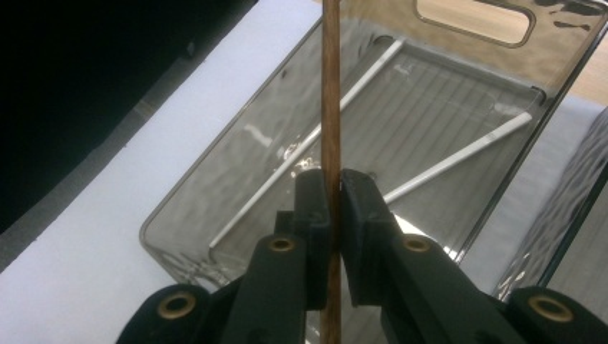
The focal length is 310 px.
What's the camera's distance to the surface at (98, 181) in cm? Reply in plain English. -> The scene depth at the surface at (98, 181) is 31.4 centimetres.
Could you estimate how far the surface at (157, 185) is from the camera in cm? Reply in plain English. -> Relative to the camera, the surface at (157, 185) sits at a depth of 29.4 centimetres.
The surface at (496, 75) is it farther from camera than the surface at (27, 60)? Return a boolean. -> false
